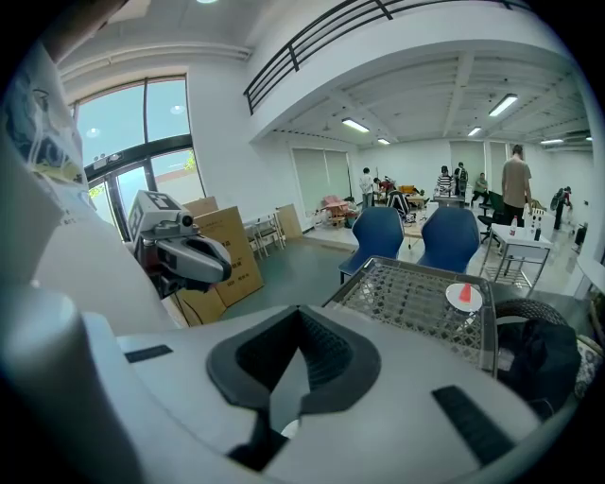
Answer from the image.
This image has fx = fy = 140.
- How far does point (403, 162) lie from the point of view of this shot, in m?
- 4.818 m
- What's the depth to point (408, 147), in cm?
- 443.5 cm
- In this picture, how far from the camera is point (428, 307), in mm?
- 373 mm
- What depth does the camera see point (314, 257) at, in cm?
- 235.4 cm
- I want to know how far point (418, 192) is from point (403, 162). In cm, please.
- 164.6 cm
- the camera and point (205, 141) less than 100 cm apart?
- no
